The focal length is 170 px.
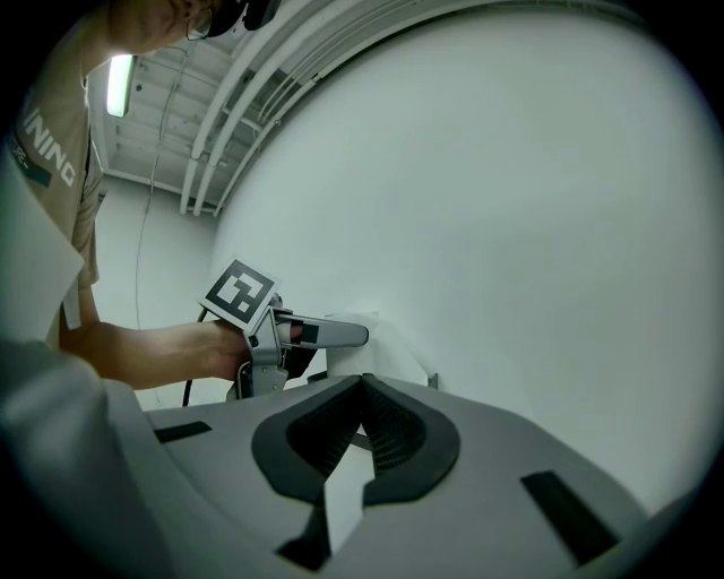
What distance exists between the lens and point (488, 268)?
195 millimetres

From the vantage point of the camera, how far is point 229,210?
1299 mm

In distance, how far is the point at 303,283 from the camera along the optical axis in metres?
0.405

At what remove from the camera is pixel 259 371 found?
0.151m

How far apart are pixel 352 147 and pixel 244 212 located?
865mm

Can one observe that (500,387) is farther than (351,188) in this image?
No

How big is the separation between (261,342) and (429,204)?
0.297 meters

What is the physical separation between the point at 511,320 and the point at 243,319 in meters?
0.298

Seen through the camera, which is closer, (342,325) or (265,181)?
(342,325)

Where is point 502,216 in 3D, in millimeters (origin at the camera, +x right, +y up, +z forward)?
(192, 99, 186)

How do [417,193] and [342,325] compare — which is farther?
[417,193]

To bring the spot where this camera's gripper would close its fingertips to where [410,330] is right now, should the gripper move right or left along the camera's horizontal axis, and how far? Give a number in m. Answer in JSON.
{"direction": "right", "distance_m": 0.077}

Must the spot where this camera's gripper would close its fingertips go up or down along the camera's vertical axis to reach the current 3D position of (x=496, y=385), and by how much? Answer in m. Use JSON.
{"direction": "down", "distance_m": 0.070}

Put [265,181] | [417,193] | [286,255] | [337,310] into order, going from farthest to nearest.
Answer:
[265,181] → [286,255] → [337,310] → [417,193]

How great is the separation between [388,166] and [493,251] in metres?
0.260

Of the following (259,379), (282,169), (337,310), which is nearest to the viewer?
(259,379)

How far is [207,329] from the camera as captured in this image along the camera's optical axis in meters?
0.142

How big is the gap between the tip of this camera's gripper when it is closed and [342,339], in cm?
8.5

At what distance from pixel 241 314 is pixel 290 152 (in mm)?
850

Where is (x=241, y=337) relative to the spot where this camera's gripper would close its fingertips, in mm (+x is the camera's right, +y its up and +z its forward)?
(-118, 3, 44)

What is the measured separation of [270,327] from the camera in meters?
0.155

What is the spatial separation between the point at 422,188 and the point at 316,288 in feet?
0.961

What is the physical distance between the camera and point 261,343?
14.6 centimetres

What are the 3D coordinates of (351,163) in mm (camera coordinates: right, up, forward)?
(-29, 312, 370)

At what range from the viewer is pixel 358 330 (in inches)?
7.85

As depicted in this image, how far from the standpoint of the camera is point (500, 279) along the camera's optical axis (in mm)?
184

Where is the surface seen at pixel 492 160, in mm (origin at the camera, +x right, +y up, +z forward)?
(205, 204, 193)
